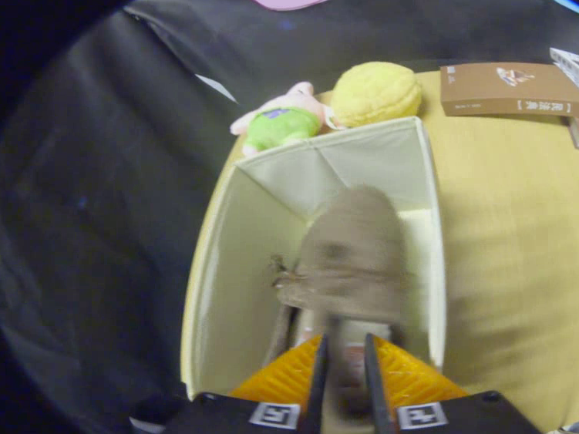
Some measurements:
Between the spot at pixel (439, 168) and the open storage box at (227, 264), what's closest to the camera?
the open storage box at (227, 264)
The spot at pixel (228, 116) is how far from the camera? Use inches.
32.6 inches
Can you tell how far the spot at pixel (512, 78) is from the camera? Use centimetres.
25.6 centimetres
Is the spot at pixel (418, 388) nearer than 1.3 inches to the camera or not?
no
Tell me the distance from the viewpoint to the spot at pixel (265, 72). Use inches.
29.1 inches
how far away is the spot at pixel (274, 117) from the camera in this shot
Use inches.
17.1 inches
